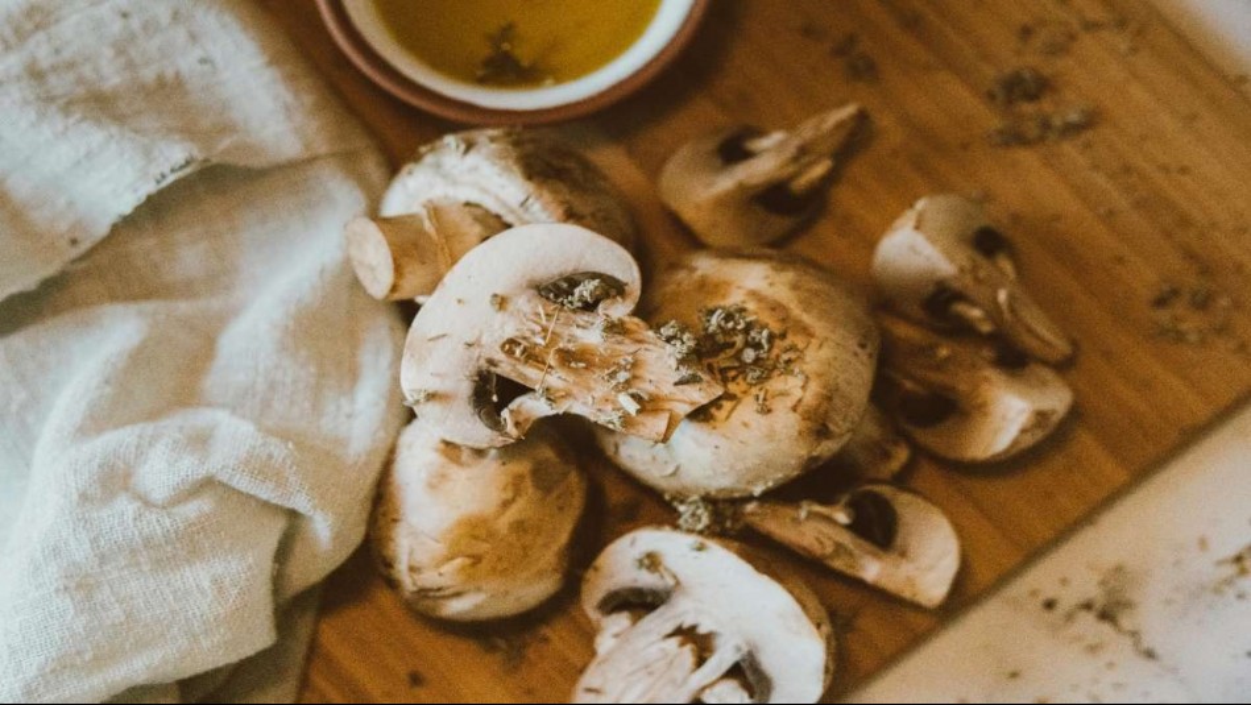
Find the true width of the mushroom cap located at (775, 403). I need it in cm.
Maybe 4.7cm.
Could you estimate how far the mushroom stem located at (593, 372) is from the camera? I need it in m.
Maybe 0.290m.
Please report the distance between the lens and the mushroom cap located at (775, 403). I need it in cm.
It's roughly 29.4cm from the lens.
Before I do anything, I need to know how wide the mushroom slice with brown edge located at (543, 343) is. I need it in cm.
Around 3.8cm across.
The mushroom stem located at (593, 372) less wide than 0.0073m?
no
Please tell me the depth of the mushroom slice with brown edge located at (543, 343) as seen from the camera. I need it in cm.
29.0cm, roughly.
